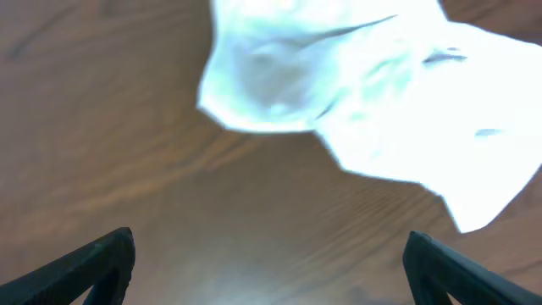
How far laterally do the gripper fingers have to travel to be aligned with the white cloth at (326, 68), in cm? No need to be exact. 6 cm to the right.
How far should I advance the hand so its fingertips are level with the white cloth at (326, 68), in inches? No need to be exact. Around 9 in to go.
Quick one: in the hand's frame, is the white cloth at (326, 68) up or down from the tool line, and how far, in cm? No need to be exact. You'd move 3 cm up.
